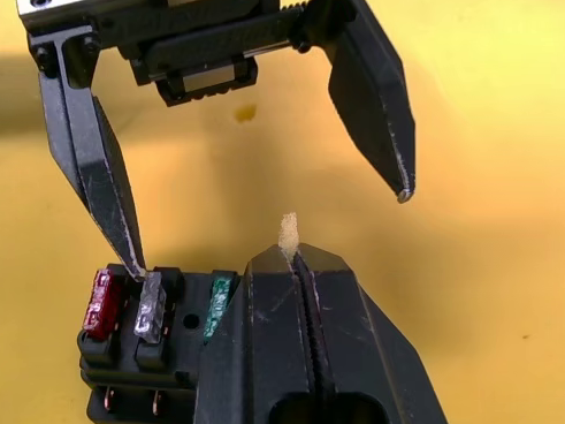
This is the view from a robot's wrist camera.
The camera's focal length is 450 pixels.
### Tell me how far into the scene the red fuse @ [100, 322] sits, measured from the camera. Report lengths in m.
0.127 m

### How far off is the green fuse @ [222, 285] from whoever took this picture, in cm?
13.6 cm

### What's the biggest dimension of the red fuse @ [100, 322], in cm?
2.0 cm

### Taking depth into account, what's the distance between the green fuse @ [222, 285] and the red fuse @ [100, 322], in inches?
1.4 in

